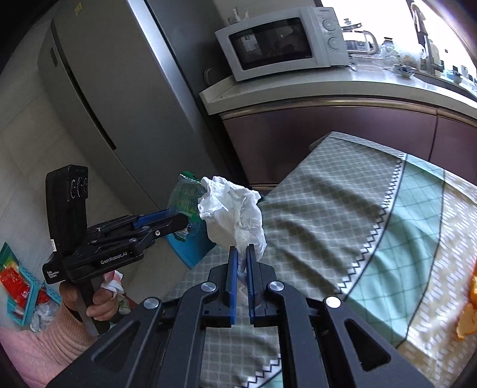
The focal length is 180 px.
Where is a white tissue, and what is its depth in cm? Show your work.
Position in the image: (231, 213)
Edge pixels: (206, 226), (261, 219)
Size in the image = sqrt((261 - 206)^2 + (226 - 219)^2) = 55 px
Real size ≈ 4.4 cm
Distance from the camera = focal length * real size / size in the image = 180 * 4.4 / 55 = 14.4 cm
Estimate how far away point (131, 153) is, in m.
0.69
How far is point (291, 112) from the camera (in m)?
0.46
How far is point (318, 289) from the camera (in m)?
0.16
